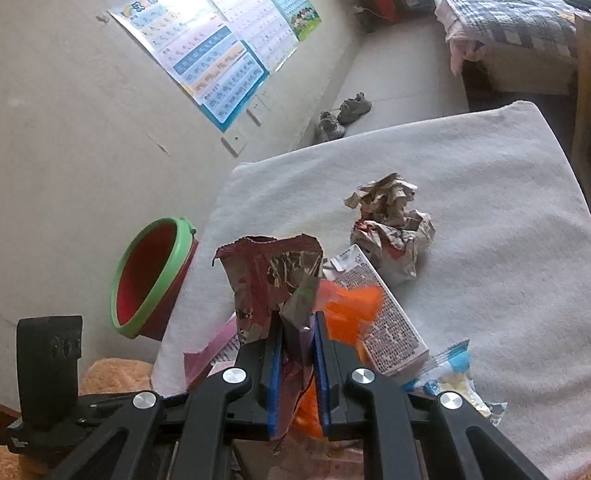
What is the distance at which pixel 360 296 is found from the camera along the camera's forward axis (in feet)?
0.65

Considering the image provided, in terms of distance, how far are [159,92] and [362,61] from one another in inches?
56.20

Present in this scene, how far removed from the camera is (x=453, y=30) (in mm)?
422

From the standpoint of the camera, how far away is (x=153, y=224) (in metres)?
0.55

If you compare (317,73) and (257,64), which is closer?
(257,64)

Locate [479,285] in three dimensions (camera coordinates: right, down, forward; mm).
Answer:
(159, 38, 209)

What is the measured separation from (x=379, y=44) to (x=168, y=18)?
155.5cm

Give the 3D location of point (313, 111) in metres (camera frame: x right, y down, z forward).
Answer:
(0.086, -0.621, 1.294)

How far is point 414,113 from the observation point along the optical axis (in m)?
1.05

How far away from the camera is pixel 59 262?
496 millimetres

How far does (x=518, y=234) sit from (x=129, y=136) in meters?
0.81

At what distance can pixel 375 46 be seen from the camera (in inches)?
64.76

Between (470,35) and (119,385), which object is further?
(470,35)

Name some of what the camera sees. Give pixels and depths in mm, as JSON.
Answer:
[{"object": "white carton", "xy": [383, 316], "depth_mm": 192}, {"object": "pink foil wrapper", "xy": [272, 272], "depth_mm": 112}]

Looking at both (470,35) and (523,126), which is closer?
(523,126)

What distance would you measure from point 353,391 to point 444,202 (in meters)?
0.26

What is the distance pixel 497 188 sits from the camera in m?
0.24

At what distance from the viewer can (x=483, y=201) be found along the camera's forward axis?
0.25 meters
